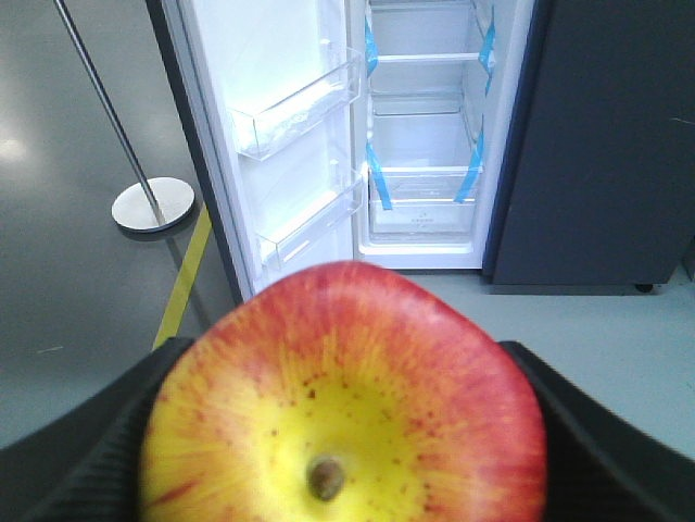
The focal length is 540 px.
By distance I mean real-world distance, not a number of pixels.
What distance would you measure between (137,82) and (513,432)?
111.10 inches

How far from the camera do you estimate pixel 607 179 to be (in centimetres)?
123.9

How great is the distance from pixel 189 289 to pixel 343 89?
2.872 ft

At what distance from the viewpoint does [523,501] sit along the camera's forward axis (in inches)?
3.13

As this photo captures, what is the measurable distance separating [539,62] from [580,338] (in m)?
0.72

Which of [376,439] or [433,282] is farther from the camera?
[433,282]

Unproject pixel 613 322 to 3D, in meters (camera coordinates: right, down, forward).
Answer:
(0.708, 0.206, 1.431)

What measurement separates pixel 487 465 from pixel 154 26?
2.657ft

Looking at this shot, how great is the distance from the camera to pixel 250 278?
43.28 inches

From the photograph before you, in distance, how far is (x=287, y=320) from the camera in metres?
0.09

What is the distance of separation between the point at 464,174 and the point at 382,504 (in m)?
1.35

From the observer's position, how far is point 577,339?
4.577 ft

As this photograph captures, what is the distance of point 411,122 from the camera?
1630mm

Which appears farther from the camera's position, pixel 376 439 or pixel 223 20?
pixel 223 20

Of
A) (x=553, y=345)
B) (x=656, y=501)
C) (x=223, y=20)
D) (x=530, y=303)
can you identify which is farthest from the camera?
(x=530, y=303)

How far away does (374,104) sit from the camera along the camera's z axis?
1656mm

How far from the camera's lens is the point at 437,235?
154.4 cm

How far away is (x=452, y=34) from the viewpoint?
60.34 inches

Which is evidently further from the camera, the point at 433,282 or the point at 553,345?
the point at 433,282

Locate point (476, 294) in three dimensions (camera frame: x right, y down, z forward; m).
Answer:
(0.370, 0.141, 1.525)

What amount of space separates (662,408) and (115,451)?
1.44 m

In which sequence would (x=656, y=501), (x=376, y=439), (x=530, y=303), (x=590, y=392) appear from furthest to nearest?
(x=530, y=303), (x=590, y=392), (x=376, y=439), (x=656, y=501)

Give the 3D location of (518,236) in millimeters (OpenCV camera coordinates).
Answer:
(441, -21, 1374)
